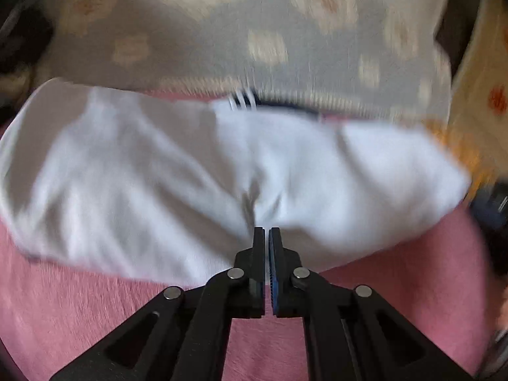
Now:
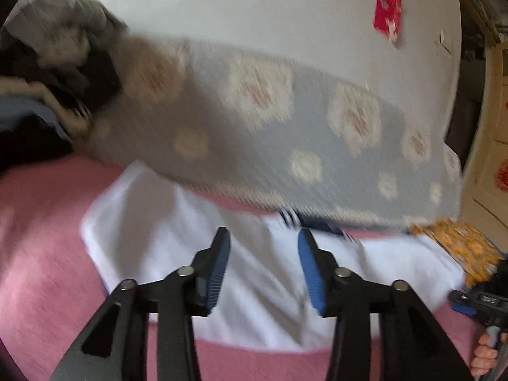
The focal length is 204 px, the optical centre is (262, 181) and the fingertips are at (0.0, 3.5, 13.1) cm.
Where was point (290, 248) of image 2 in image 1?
[240, 131]
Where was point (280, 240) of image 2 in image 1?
[227, 124]
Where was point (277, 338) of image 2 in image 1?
[205, 264]
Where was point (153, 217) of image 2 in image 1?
[55, 128]
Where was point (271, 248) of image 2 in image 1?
[214, 135]
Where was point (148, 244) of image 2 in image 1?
[43, 159]
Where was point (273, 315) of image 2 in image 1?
[196, 227]
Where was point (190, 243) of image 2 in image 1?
[89, 142]
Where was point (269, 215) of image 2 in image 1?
[219, 99]
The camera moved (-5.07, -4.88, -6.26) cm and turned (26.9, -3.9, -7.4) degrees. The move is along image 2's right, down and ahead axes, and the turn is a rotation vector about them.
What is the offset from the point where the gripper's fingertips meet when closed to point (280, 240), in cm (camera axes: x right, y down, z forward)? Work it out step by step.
Same point in image 1: (227, 124)
Lens distortion: small
Without the rotation = (227, 124) rotated by (-26.9, 3.9, 7.4) degrees = (243, 219)
Shift in x = 243 - 280 = -37 px
Pixels from centre = 243 - 262 = -19 px
Depth = (focal length × move right - pixels from centre × move ahead) / shift = (204 × (-5.07) - (-19) × (-6.26)) / (-37) = (-1034.28 - 118.94) / (-37) = -1153.22 / (-37) = 31.2 cm
Right of the camera ≈ 2.8 cm
Down from the camera ≈ 9.3 cm
Offset = (right, down, depth) - fingertips = (2.8, 9.3, 31.2) - (0.0, 3.5, 13.1) = (2.8, 5.8, 18.1) cm
If I closed now, would that point be between the fingertips? no
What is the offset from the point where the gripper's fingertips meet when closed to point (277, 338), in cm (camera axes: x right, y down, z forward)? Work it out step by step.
Same point in image 1: (205, 264)
Lens distortion: too large to triangulate
Estimated depth ≈ 14.5 cm
Right of the camera ≈ 1.4 cm
Down from the camera ≈ 14.3 cm
Offset = (right, down, depth) - fingertips = (1.4, 14.3, 14.5) - (0.0, 3.5, 13.1) = (1.4, 10.8, 1.4) cm
If I closed now, would that point be between the fingertips? no
